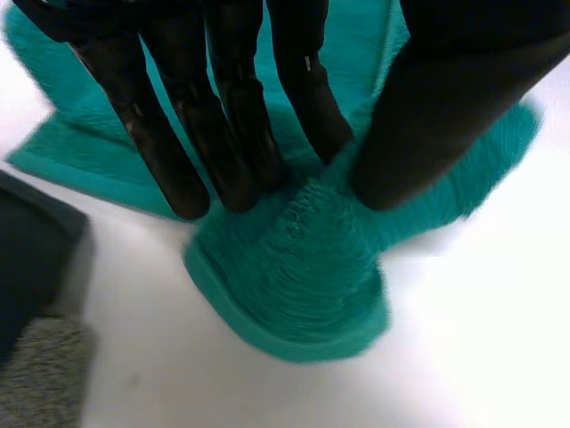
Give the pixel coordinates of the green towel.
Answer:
[303,267]

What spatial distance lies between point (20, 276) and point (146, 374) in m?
0.069

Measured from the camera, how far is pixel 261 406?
5.65 inches

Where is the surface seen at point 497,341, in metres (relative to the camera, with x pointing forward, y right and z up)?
(0.145, 0.088, -0.052)

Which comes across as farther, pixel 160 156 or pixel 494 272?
pixel 494 272

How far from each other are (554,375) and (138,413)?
6.72 inches

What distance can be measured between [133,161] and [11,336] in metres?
0.120

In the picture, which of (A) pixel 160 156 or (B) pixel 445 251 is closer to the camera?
(A) pixel 160 156

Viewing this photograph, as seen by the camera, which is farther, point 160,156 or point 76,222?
point 76,222

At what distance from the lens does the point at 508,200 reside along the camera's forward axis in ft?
0.571

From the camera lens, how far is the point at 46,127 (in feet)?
0.826

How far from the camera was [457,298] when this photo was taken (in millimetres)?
153

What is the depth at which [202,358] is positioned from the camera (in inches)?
6.11

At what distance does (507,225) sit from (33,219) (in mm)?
227

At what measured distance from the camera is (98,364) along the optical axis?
0.160 meters

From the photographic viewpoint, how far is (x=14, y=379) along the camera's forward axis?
0.133 meters

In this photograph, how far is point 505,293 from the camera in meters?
0.153

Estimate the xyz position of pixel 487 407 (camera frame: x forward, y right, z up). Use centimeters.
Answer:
(13.4, 7.8, -7.4)
